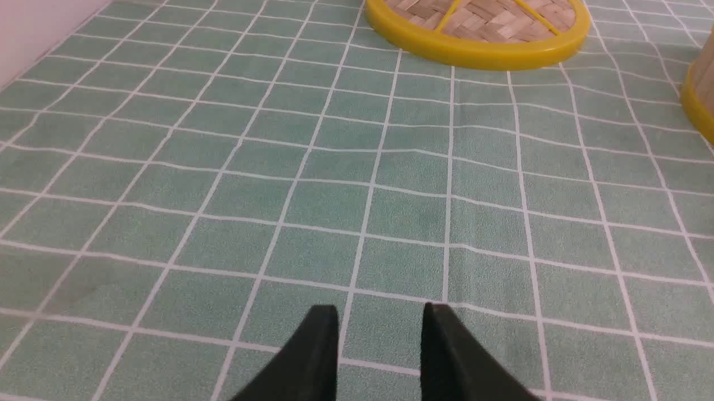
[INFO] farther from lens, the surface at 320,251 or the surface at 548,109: the surface at 548,109
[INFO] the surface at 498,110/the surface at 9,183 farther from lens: the surface at 498,110
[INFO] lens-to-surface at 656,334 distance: 25 cm
